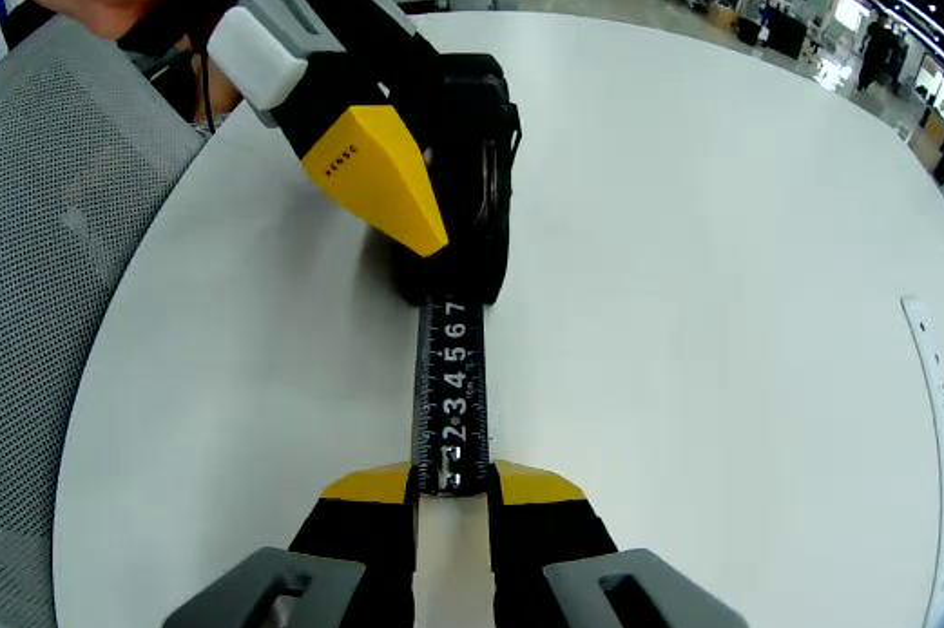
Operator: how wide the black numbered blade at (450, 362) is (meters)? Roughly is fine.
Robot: Around 0.02 m, I'd say.
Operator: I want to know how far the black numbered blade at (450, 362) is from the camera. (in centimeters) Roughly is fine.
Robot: I'd say 13 cm.
